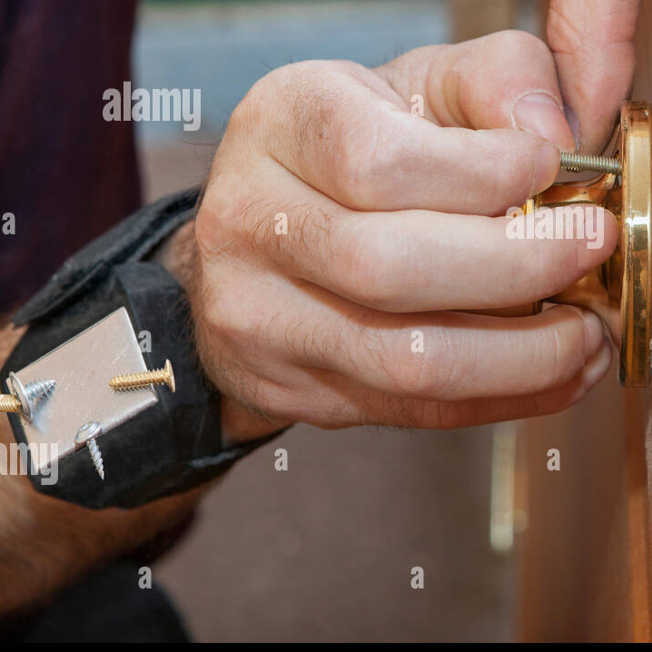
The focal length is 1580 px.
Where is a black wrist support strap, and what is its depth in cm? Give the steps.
Location: (156, 311)
Endpoints: (113, 228), (149, 499)
Apparent size = sqrt((149 - 113)^2 + (499 - 228)^2) = 273 px
Actual size ≈ 7.5 cm
Distance from the camera = focal length * actual size / apparent size = 1580 * 7.5 / 273 = 43.4 cm
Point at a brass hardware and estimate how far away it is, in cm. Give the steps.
Location: (633, 248)
Endpoints: (621, 106), (626, 385)
Apparent size = sqrt((626 - 621)^2 + (385 - 106)^2) = 279 px
Actual size ≈ 6.3 cm
Distance from the camera = focal length * actual size / apparent size = 1580 * 6.3 / 279 = 35.7 cm
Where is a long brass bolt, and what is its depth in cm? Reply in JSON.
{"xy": [607, 165], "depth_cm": 36.4}
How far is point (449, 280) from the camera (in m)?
0.351
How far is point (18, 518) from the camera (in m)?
0.489
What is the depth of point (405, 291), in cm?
35.1
